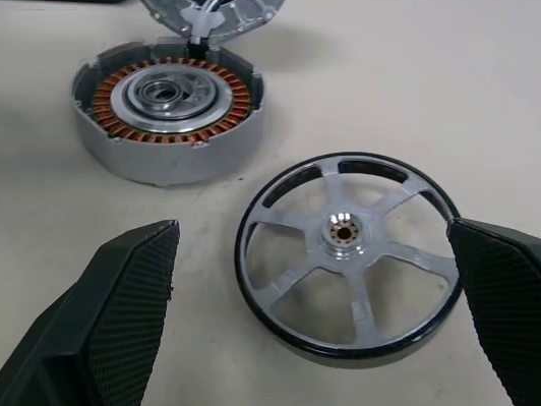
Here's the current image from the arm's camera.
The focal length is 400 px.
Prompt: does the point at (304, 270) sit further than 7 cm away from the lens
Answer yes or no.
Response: yes

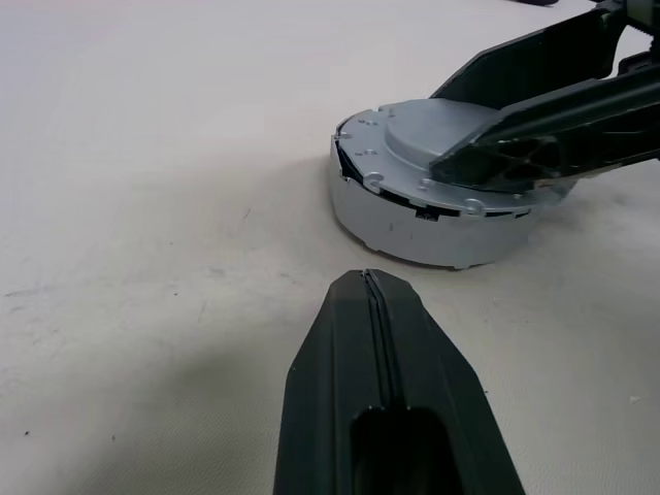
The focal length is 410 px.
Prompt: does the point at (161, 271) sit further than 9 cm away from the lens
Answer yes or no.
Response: yes

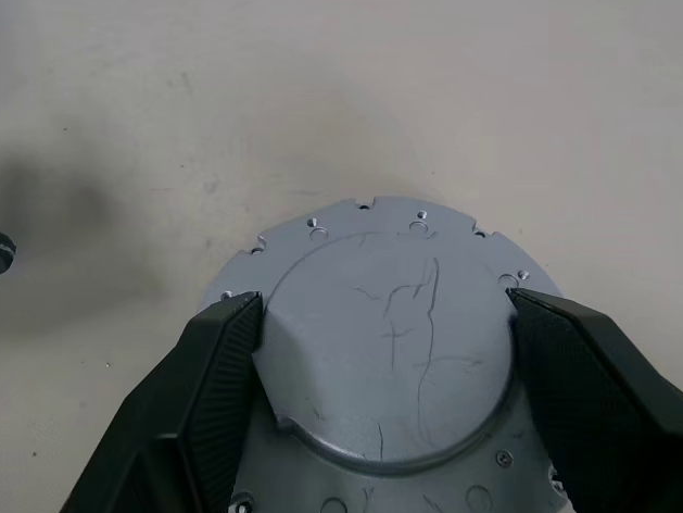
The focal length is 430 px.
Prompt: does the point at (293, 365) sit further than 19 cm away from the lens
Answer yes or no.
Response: no

